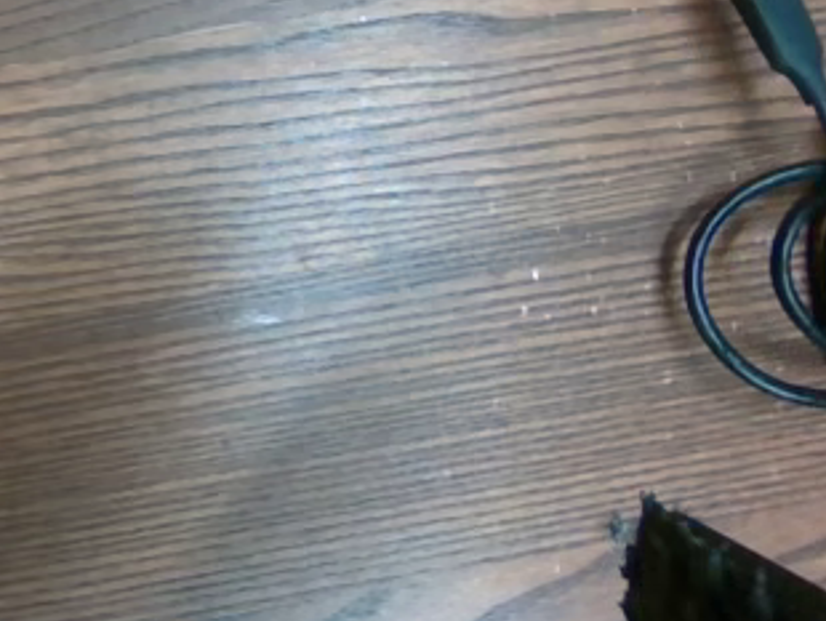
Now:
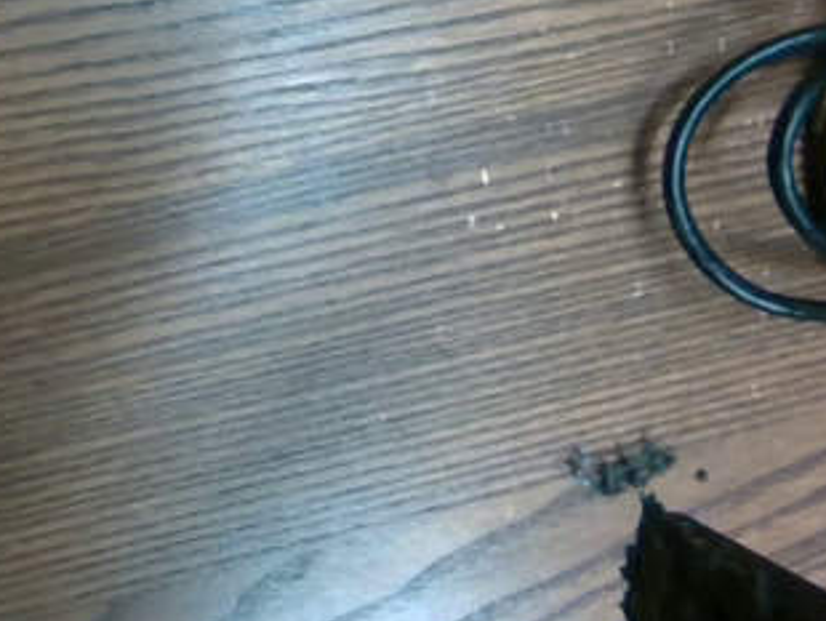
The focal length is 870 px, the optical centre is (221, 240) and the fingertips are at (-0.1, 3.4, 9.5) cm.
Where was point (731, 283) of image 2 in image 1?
[746, 372]
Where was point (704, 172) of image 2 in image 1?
[721, 280]
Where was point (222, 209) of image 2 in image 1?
[319, 289]
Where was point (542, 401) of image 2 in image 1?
[584, 469]
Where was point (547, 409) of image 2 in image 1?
[589, 476]
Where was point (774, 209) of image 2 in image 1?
[782, 313]
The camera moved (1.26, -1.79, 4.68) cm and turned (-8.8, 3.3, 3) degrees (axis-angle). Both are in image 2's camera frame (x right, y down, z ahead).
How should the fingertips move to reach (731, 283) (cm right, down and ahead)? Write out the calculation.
Same point in image 1: (746, 372)
Lens distortion: small
Without the rotation = (746, 372) rotated by (8.8, -3.3, -3) degrees = (678, 210)
Disparity in y = 210 - 283 = -73 px
Pixels from centre = 210 - 240 = -30 px
Depth = (focal length × move down - pixels from centre × move ahead) / disparity = (870 × (-1.79) - (-30) × 4.68) / (-73) = (-1557.3 - (-140.4)) / (-73) = -1416.9 / (-73) = 19.4 cm
Right of the camera ≈ 11.5 cm
Down from the camera ≈ 1.0 cm
Offset = (right, down, depth) - fingertips = (11.5, 1.0, 19.4) - (-0.1, 3.4, 9.5) = (11.6, -2.4, 9.9) cm
If I closed now, would that point be between the fingertips? no
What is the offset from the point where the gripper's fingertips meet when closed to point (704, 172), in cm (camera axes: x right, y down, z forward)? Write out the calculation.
Same point in image 1: (721, 280)
Lens distortion: small
Without the rotation = (721, 280) rotated by (8.8, -3.3, -3) degrees = (657, 122)
Disparity in y = 122 - 172 = -50 px
Pixels from centre = 122 - 240 = -118 px
Depth = (focal length × move down - pixels from centre × move ahead) / disparity = (870 × (-1.79) - (-118) × 4.68) / (-50) = (-1557.3 - (-552.24)) / (-50) = -1005.06 / (-50) = 20.1 cm
Right of the camera = (x - centre x) × depth / focal length = (704 - 221) × 20.1 / 870 = 11.2 cm
Down from the camera = (y - centre y) × depth / focal length = (172 - 240) × 20.1 / 870 = -1.6 cm
Offset = (right, down, depth) - fingertips = (11.2, -1.6, 20.1) - (-0.1, 3.4, 9.5) = (11.3, -5.0, 10.6) cm
If I closed now, would that point be between the fingertips? no
